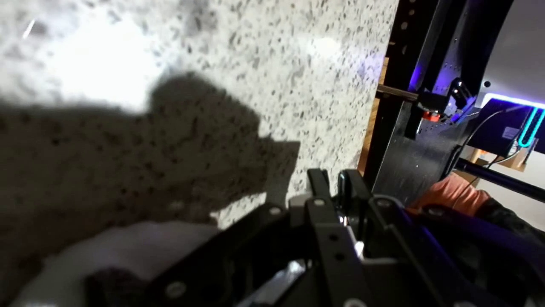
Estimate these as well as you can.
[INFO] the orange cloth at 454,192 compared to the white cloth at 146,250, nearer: the white cloth
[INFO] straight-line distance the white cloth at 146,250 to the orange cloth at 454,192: 1431 mm
